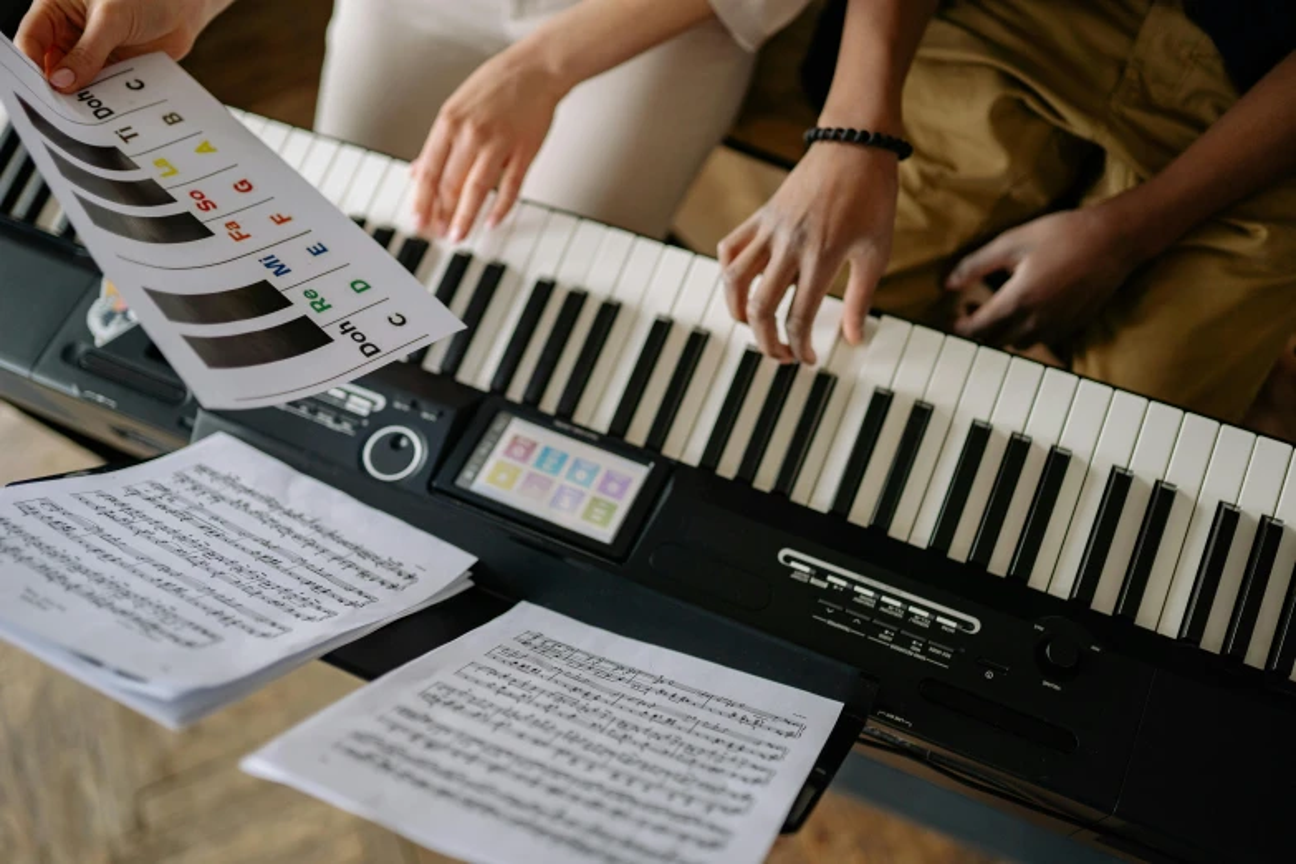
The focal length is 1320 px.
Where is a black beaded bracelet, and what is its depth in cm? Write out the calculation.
Position in the image: (861, 139)
Endpoints: (806, 131), (912, 148)
Span in the image = √((912 - 806)² + (148 - 131)²) = 107 px
Actual span ≈ 6.6 cm
Depth = focal length · actual span / span in the image = 1320 · 6.6 / 107 = 81.4 cm
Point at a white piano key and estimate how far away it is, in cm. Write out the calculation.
Position in the image: (1179, 510)
Endpoints: (1147, 628), (1202, 417)
Span in the image = √((1202 - 1147)² + (628 - 417)²) = 218 px
Actual span ≈ 12.2 cm
Depth = focal length · actual span / span in the image = 1320 · 12.2 / 218 = 73.9 cm
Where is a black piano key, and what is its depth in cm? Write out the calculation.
Position in the image: (1209, 573)
Endpoints: (1187, 641), (1230, 504)
Span in the image = √((1230 - 1187)² + (641 - 504)²) = 144 px
Actual span ≈ 7.9 cm
Depth = focal length · actual span / span in the image = 1320 · 7.9 / 144 = 72.4 cm
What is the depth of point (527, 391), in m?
0.788
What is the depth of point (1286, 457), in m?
0.736
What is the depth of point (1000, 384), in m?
0.761
